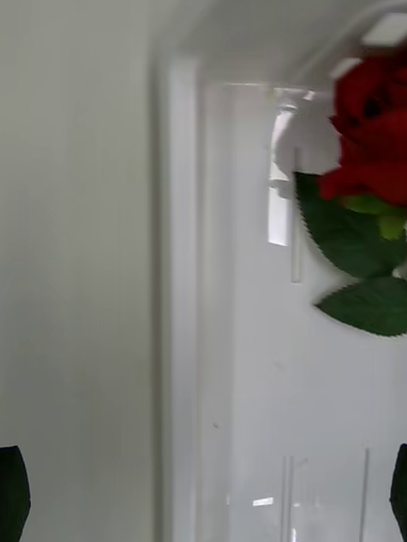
<question>So how far is the spot at pixel column 126, row 68 from the spot at pixel column 316, row 266, in inches? Answer in a sentence.</question>
<answer>Between the spot at pixel column 126, row 68 and the spot at pixel column 316, row 266, the distance is 5.9 in.</answer>
<question>Could you work out the distance between the spot at pixel column 395, row 404 and the spot at pixel column 26, row 100, in inches? Answer in a sentence.</question>
<answer>A string stretched from the spot at pixel column 395, row 404 to the spot at pixel column 26, row 100 would measure 10.7 in.</answer>
<question>How far does the camera sit from the spot at pixel column 316, row 266, in inches? Answer in a sentence.</question>
<answer>In camera coordinates, the spot at pixel column 316, row 266 has a depth of 9.4 in.</answer>
<question>Estimate how far from the lens the spot at pixel column 395, row 404 is. In inches, please. Answer in a sentence.</question>
<answer>The distance from the camera to the spot at pixel column 395, row 404 is 10.0 in.</answer>
<question>Is the camera more than 22 in away from the spot at pixel column 238, row 173?</question>
<answer>no</answer>
<question>As seen in the photo, which lies farther from the camera: the spot at pixel column 26, row 100 or the spot at pixel column 380, row 394? Answer in a sentence.</question>
<answer>Seen from the camera, of the spot at pixel column 26, row 100 and the spot at pixel column 380, row 394 the further one is the spot at pixel column 380, row 394.</answer>
<question>Estimate the distance from the camera to the spot at pixel column 126, row 68. In inches, please. Answer in a sentence.</question>
<answer>The photo places the spot at pixel column 126, row 68 at a depth of 8.5 in.</answer>
<question>Depth of the spot at pixel column 132, row 194 from the viewer, in inches? Answer in a sentence.</question>
<answer>The distance between the lens and the spot at pixel column 132, row 194 is 9.0 in.</answer>
